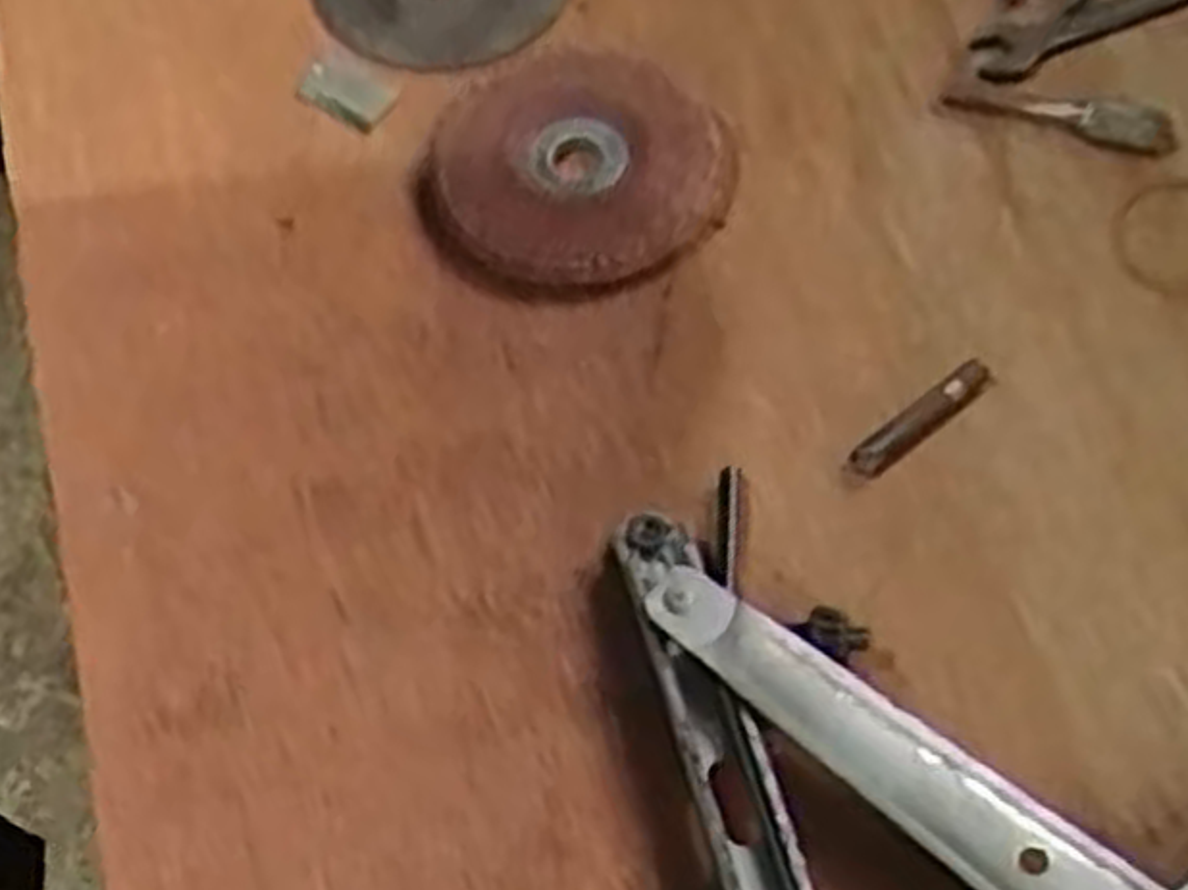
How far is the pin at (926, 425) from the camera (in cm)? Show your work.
Edge pixels: (849, 476), (987, 366)
Real span across the view ≈ 4.8 cm
Span in the image = √((987 - 849)² + (476 - 366)²) = 176 px
Focal length ≈ 1470 px
Distance from the camera = focal length · real span / span in the image = 1470 · 4.8 / 176 = 40.1 cm
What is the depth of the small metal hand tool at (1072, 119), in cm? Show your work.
Edge pixels: (942, 96), (1176, 148)
Real span across the view ≈ 7.1 cm
Span in the image = √((1176 - 942)² + (148 - 96)²) = 240 px
Distance from the camera = focal length · real span / span in the image = 1470 · 7.1 / 240 = 43.5 cm
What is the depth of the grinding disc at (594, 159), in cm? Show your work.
Edge pixels: (414, 178), (737, 177)
Real span across the view ≈ 9.7 cm
Span in the image = √((737 - 414)² + (178 - 177)²) = 323 px
Distance from the camera = focal length · real span / span in the image = 1470 · 9.7 / 323 = 44.1 cm
